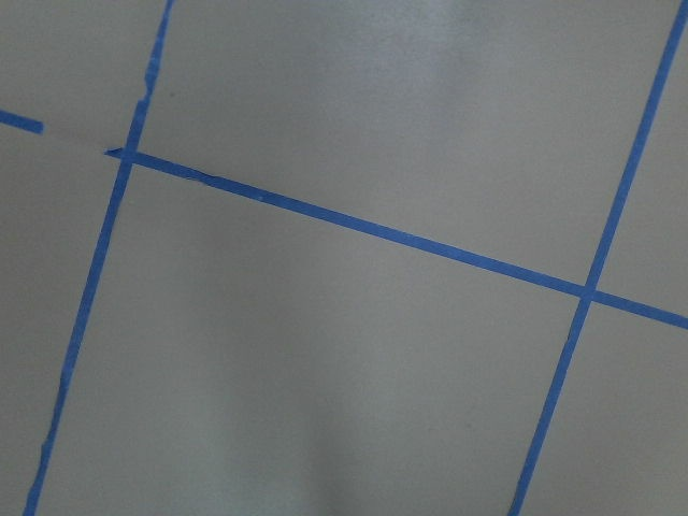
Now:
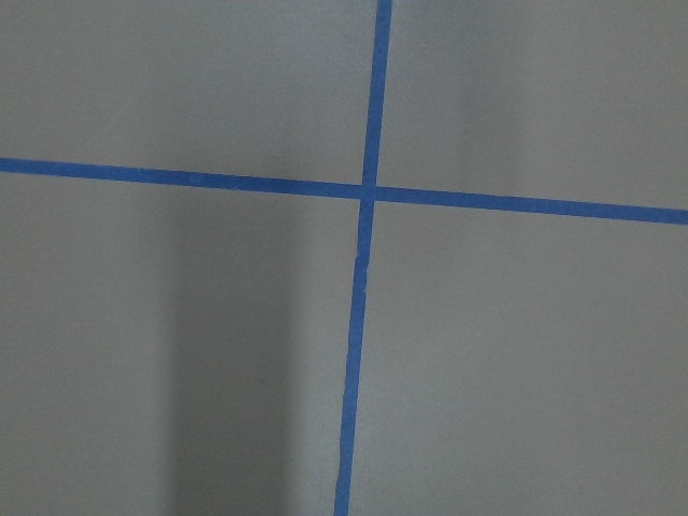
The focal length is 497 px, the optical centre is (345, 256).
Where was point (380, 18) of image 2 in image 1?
[630, 156]
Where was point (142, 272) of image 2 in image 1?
[389, 318]
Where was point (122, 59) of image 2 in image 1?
[413, 140]
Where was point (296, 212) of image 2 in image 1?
[526, 296]
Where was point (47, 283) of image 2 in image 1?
[308, 310]
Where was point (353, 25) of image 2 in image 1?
[608, 156]
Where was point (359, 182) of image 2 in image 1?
[582, 283]
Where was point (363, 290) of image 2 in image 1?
[564, 369]
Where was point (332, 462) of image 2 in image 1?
[507, 499]
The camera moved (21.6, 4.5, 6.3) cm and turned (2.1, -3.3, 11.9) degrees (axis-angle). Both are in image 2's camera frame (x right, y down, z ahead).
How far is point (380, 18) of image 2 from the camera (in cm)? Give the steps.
In image 1: (630, 156)
Lens distortion: small
Corrected for the turn = (630, 156) rotated by (-2.1, 3.3, -11.9) degrees = (640, 111)
Shift in x = 640 - 380 = 260 px
Pixels from centre = 640 - 345 = 295 px
Depth = (focal length * move right - pixels from centre * move ahead) / shift = (497 * 21.6 - 295 * 6.3) / 260 = (10735.2 - 1858.5) / 260 = 8876.7 / 260 = 34.1 cm
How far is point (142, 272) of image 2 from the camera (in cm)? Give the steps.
In image 1: (389, 318)
Lens distortion: small
Corrected for the turn = (389, 318) rotated by (-2.1, 3.3, -11.9) degrees = (432, 323)
Shift in x = 432 - 142 = 290 px
Pixels from centre = 432 - 345 = 87 px
Depth = (focal length * move right - pixels from centre * move ahead) / shift = (497 * 21.6 - 87 * 6.3) / 290 = (10735.2 - 548.1) / 290 = 10187.1 / 290 = 35.1 cm
